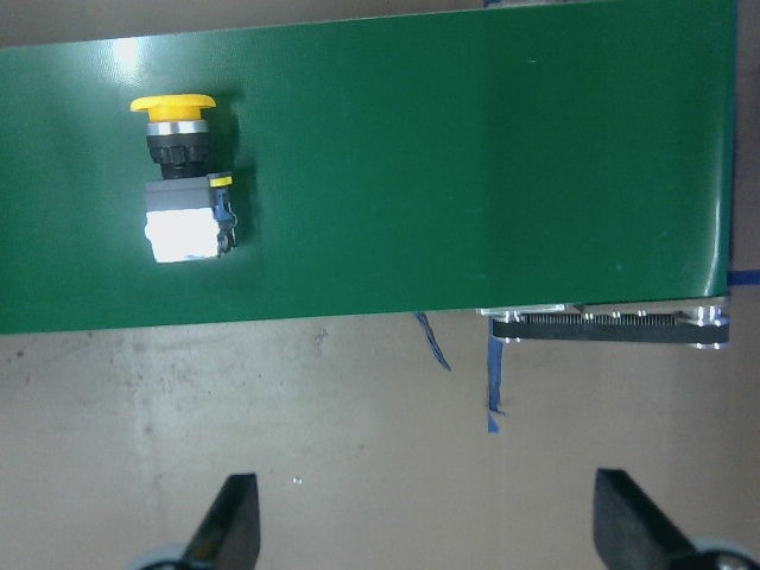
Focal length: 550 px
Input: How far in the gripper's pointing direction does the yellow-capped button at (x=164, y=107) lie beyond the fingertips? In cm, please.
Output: about 12.4 cm
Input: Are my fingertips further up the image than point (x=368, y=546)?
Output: yes
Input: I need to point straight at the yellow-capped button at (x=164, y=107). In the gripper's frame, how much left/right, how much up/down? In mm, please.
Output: left: 119 mm, up: 132 mm
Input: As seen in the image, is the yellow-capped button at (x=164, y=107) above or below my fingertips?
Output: above
